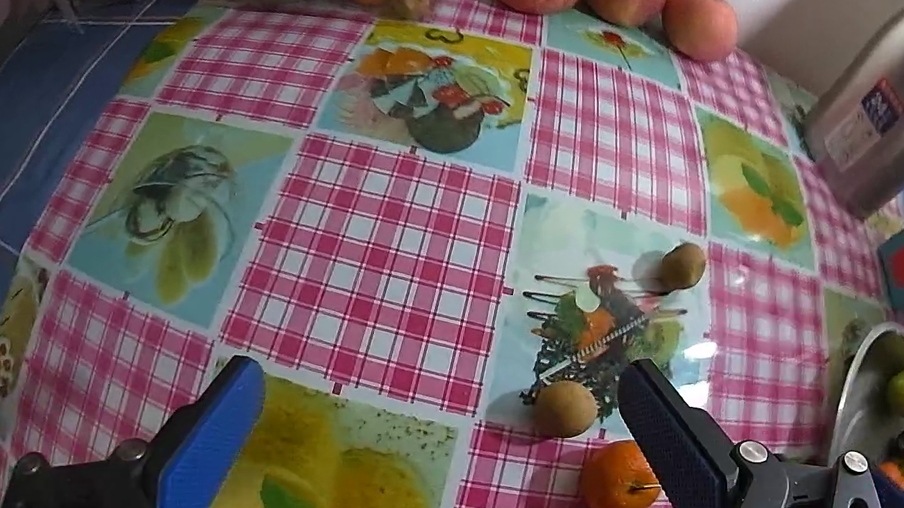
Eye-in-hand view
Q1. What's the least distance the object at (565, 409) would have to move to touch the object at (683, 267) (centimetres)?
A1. 8.3 cm

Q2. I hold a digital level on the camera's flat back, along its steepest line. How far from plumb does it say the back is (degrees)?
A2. 66 deg

